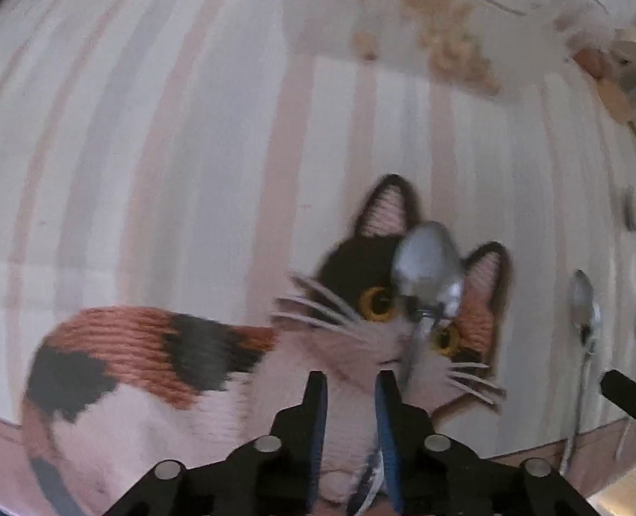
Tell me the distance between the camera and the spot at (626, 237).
22.1 centimeters.
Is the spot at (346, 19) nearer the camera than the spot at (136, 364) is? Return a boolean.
False
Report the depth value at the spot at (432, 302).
16.3 centimeters.
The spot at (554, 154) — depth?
20.5 centimeters.
